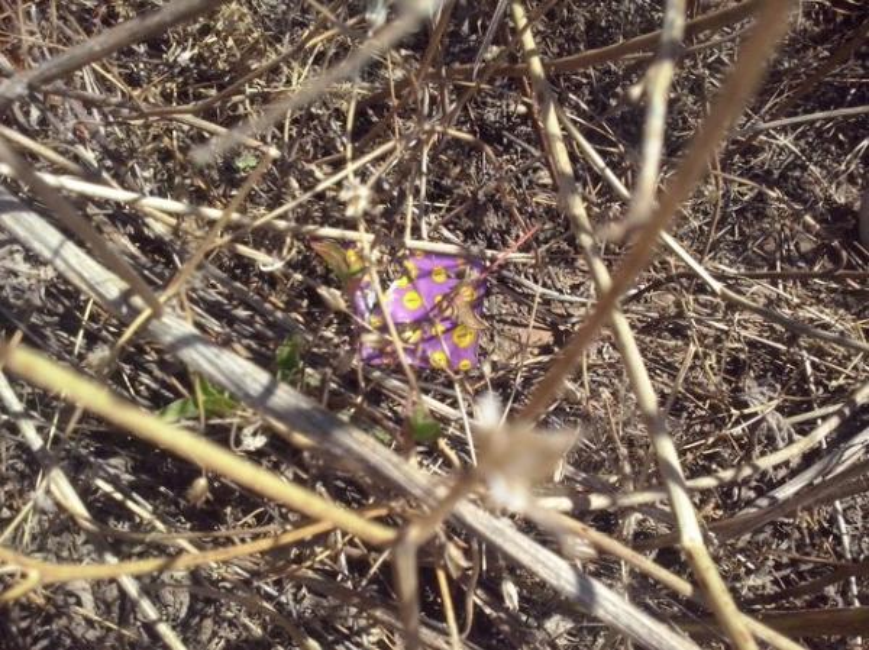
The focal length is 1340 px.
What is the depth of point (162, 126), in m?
0.80
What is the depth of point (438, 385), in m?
0.79
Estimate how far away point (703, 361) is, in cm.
87.6
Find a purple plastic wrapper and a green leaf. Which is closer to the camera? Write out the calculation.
Purple plastic wrapper: at (425, 313), depth ~ 79.4 cm
Green leaf: at (209, 404), depth ~ 69.0 cm
Comparison: 69.0 < 79.4
Closer: green leaf
